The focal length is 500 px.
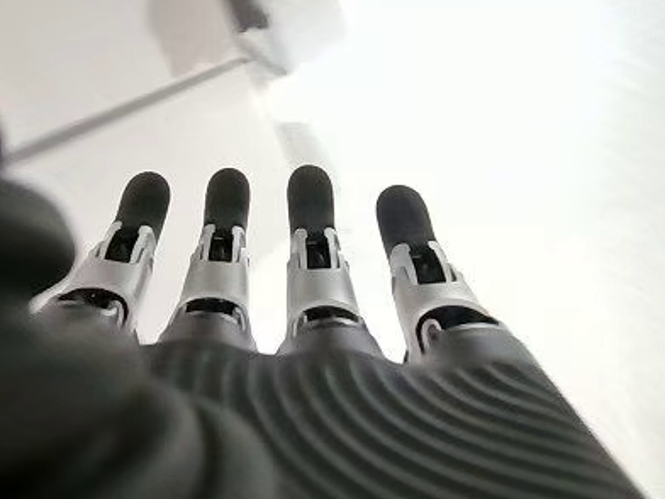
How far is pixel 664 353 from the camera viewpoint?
26.30 inches

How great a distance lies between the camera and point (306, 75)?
597 millimetres

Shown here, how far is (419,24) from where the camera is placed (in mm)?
563

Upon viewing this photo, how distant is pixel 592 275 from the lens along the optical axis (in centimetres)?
64.7

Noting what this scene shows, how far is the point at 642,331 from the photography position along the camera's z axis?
66.3 cm

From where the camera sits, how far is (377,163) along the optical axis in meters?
0.631

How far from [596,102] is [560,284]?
0.209 m

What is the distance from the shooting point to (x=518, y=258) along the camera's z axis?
0.653 metres

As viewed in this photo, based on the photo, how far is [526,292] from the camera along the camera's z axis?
0.667 m

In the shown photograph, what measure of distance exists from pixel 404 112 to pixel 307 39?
0.142 metres

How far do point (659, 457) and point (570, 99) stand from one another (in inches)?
17.96

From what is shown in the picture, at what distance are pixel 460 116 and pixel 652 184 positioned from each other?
202mm

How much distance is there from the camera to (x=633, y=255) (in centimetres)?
63.1

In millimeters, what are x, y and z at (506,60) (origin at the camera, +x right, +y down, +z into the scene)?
(182, -203, 569)

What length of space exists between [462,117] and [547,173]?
110mm

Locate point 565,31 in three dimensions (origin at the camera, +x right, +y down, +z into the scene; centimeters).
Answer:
(23.3, -22.3, 55.0)

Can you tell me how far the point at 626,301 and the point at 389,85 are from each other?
0.362 m

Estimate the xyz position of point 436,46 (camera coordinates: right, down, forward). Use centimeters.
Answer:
(11.3, -22.4, 57.0)
